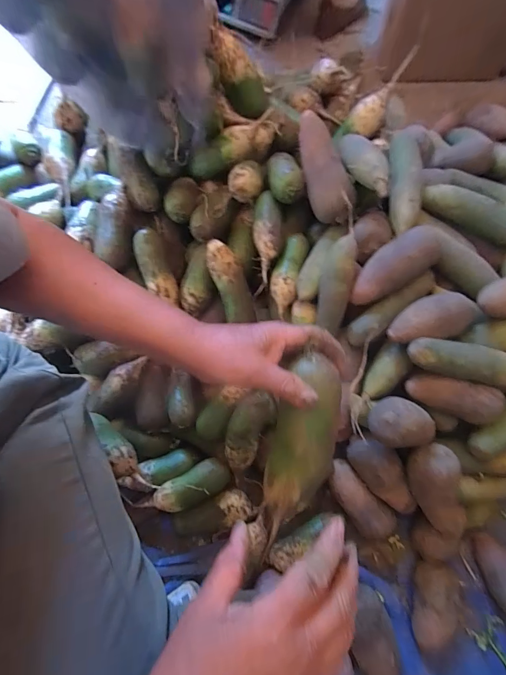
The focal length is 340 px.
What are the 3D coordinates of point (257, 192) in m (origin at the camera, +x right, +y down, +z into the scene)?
(0.011, -0.267, 0.687)

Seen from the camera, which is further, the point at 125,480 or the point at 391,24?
the point at 391,24

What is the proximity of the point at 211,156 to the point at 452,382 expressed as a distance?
59.1 centimetres

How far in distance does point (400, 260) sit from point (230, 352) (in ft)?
1.269

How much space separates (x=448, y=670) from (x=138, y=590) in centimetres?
58.3

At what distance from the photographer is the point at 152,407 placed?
0.641 metres

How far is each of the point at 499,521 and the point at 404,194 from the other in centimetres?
61.9

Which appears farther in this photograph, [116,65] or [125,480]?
[125,480]

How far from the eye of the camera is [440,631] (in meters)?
0.463

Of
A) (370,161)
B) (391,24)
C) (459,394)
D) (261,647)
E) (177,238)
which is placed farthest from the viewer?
(391,24)

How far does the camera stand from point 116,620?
223mm

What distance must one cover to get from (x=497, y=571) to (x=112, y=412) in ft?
2.397

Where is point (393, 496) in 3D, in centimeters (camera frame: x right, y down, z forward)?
(23.6, 27.0, 53.1)

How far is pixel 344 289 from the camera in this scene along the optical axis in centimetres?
56.1

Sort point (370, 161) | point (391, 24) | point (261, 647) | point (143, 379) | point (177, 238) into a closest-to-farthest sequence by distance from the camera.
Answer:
point (261, 647)
point (370, 161)
point (143, 379)
point (177, 238)
point (391, 24)

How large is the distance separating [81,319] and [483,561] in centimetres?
71.0

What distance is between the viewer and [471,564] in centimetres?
53.5

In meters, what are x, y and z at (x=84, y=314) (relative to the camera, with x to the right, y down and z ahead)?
(-0.140, -0.016, 0.298)

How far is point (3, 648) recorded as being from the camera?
0.209m

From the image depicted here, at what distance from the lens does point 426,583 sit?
0.507 m

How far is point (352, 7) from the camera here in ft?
3.598

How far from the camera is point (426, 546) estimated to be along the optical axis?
0.533 metres

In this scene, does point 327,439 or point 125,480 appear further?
point 125,480
